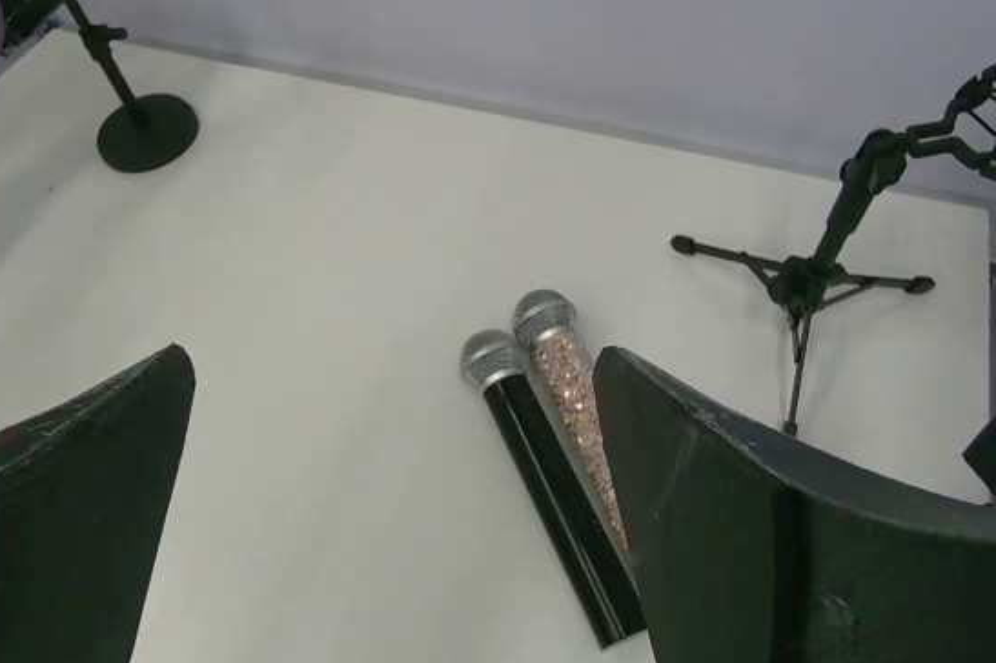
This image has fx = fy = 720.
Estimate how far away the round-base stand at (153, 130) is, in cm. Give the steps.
True span ≈ 10.9 cm
Edge pixels: (103, 156), (192, 111)
Span in pixels = √((192 - 103)² + (156 - 111)²) = 100 px
Distance = focal length · true span / span in pixels = 720 · 10.9 / 100 = 78.5 cm
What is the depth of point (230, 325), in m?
0.64
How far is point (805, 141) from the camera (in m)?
0.66
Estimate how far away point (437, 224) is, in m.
0.67
